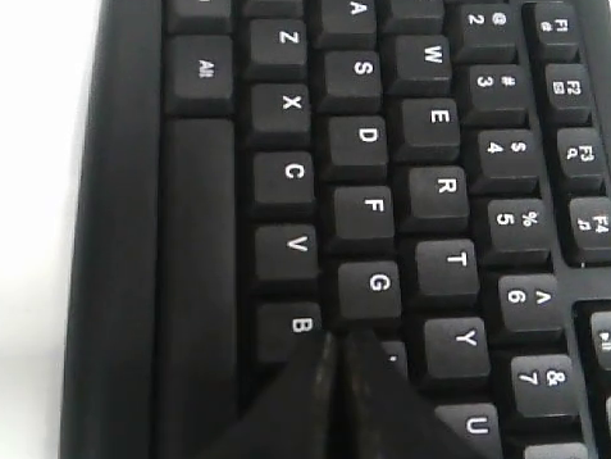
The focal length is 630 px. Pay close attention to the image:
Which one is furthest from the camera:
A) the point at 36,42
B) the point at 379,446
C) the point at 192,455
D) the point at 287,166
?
the point at 36,42

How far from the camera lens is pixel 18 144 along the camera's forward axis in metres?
0.17

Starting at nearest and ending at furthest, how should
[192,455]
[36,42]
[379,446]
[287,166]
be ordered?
[379,446] → [192,455] → [287,166] → [36,42]

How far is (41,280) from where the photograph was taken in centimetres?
16.3

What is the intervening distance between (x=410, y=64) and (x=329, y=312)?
0.227 ft

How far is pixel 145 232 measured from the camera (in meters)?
0.15

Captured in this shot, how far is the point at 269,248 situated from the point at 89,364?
0.158ft

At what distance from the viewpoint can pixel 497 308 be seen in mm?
147

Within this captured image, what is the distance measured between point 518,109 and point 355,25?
0.159ft

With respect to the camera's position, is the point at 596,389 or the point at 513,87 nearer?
the point at 596,389

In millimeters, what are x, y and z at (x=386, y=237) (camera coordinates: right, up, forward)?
(19, -2, 151)

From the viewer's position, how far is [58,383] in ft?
0.51

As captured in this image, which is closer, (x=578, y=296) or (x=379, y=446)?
(x=379, y=446)

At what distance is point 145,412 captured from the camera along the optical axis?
140 mm

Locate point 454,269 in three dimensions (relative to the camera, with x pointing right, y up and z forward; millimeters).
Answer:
(36, -10, 150)

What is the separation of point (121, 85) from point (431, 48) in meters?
0.08

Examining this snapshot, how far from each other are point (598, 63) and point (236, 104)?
100 mm

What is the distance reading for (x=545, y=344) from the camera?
0.484 feet

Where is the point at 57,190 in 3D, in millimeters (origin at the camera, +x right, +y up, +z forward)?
(-65, 10, 170)

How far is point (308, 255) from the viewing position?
5.87 inches

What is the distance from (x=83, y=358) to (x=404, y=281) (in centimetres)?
7.6

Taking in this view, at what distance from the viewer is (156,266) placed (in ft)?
0.50
